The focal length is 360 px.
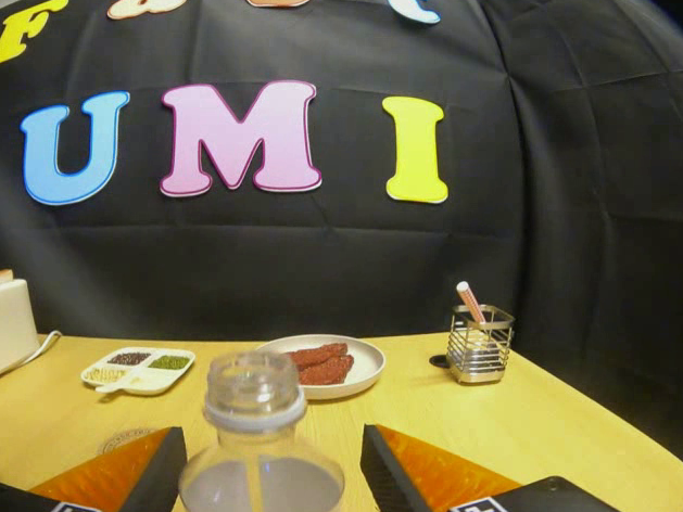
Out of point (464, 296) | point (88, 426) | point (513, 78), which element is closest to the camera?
point (88, 426)

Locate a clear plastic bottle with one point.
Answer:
(261,500)

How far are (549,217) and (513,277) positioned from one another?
201mm

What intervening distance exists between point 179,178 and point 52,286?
0.422m

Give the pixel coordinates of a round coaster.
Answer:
(122,439)

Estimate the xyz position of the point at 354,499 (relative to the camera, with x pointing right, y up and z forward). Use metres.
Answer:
(0.021, -0.211, 0.212)

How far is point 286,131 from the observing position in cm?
71.3

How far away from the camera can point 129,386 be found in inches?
13.78

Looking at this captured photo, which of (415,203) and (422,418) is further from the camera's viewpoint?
(415,203)

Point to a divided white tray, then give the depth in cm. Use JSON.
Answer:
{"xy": [139, 369], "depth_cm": 40.6}

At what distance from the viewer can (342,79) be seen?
2.408 ft

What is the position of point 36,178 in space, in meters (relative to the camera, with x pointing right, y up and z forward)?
(-0.702, 0.239, 0.595)

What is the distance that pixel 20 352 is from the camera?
393 mm

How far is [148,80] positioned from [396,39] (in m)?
0.627

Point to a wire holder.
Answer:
(480, 344)

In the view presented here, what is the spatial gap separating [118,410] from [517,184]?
975mm

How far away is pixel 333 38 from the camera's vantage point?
72.8cm

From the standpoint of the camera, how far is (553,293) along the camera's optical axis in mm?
761

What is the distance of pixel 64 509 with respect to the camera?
4.5cm

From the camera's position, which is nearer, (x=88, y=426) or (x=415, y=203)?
(x=88, y=426)

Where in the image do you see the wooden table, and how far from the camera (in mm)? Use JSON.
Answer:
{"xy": [552, 424], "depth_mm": 302}

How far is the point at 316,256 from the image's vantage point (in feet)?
2.419
